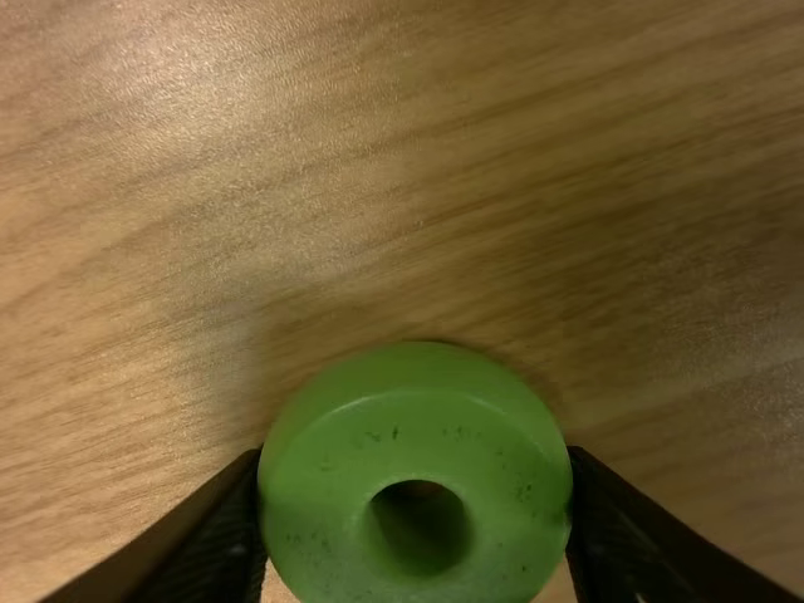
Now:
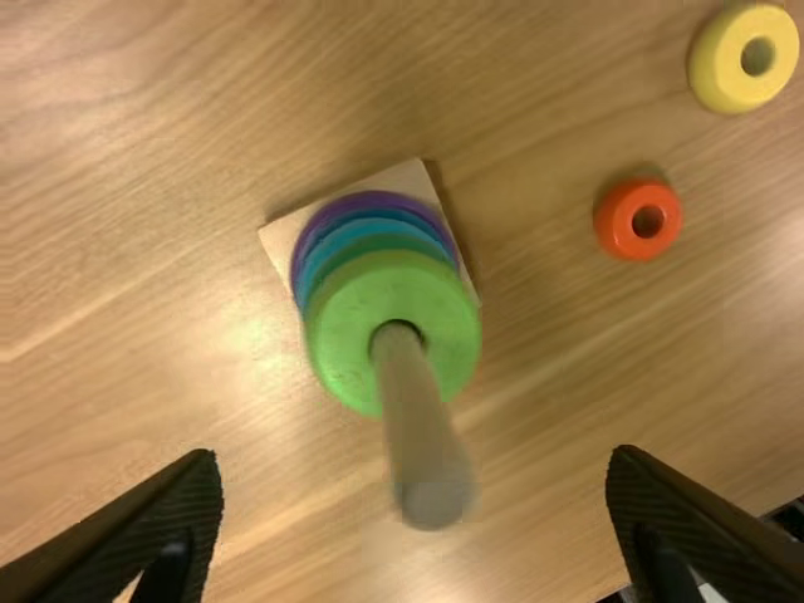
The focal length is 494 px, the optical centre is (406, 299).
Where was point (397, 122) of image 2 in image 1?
out of view
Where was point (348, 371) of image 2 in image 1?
moved
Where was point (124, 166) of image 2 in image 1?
out of view
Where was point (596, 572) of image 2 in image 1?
out of view
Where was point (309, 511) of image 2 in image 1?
out of view
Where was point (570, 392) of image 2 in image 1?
out of view
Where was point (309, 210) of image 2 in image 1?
out of view
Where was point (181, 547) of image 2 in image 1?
on the gripper
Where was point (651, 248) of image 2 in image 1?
out of view
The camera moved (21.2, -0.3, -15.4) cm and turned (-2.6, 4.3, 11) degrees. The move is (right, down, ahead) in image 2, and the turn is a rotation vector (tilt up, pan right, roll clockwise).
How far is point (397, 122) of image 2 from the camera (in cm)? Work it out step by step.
Same point in image 1: out of view, so can't triangulate
Depth ≈ 24.0 cm
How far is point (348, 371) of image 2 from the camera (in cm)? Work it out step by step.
Same point in image 1: it moved, so can't triangulate
Depth ≈ 14.5 cm
